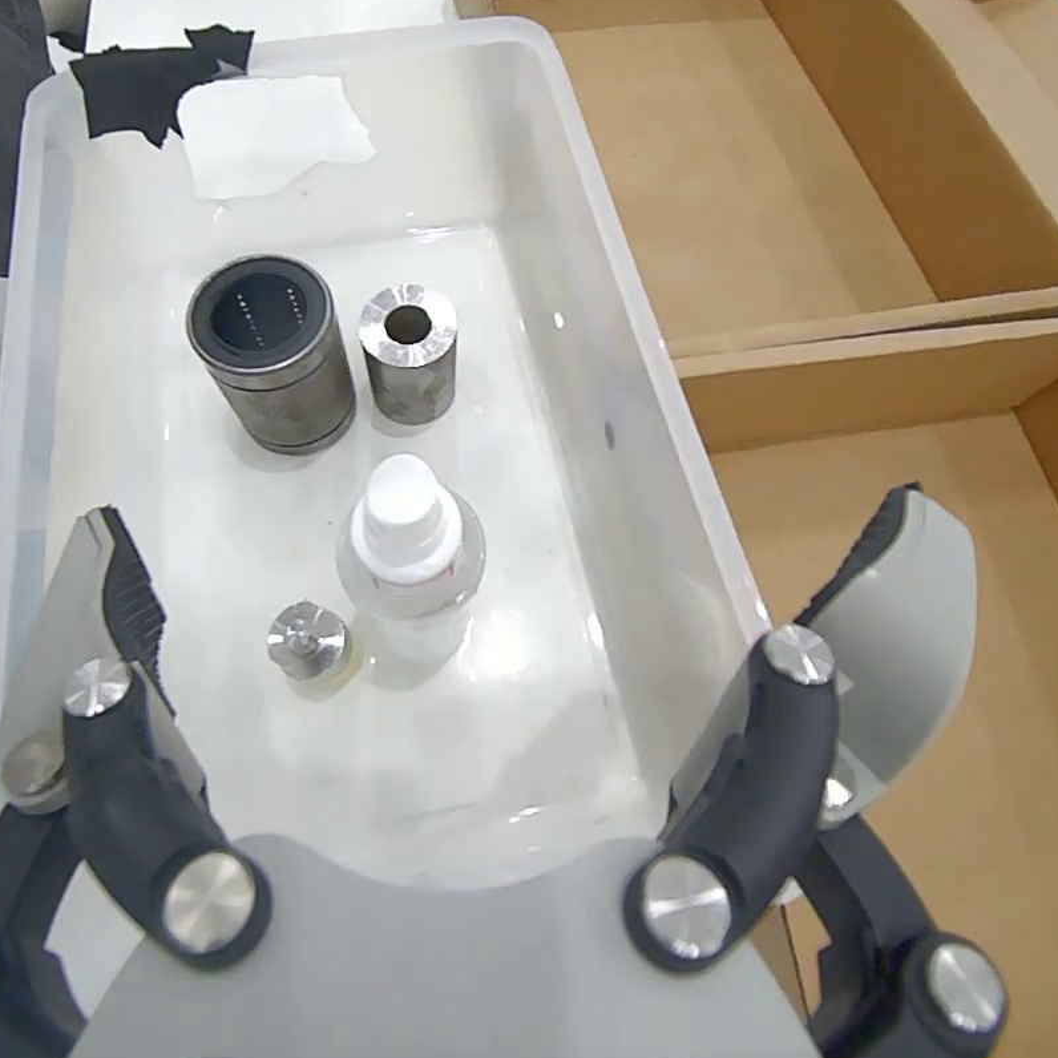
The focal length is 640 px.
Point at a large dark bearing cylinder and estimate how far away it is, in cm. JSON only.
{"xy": [259, 354], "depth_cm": 21.9}
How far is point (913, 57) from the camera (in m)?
0.315
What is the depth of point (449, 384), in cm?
27.3
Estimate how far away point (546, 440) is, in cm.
28.7
